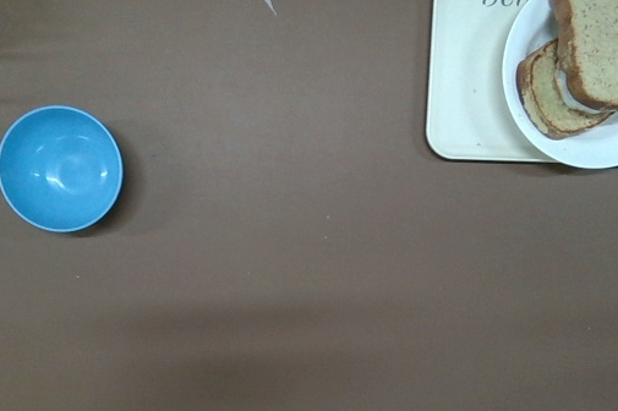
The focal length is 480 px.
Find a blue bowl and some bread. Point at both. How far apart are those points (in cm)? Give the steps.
Blue bowl: pixel (58, 157), depth: about 54.4 cm
Bread: pixel (602, 16), depth: about 50.1 cm
Offset in the image plane: about 61.5 cm
Depth offset = 54.4 - 50.1 = 4.3 cm
Straight-line distance = sqrt(offset in the image plane^2 + depth offset^2) = sqrt(61.5^2 + 4.3^2) = 61.7 cm
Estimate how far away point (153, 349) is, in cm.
58.2
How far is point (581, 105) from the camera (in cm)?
52.5
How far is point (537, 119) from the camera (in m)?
0.53
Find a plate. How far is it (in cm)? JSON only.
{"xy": [616, 143], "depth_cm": 56.1}
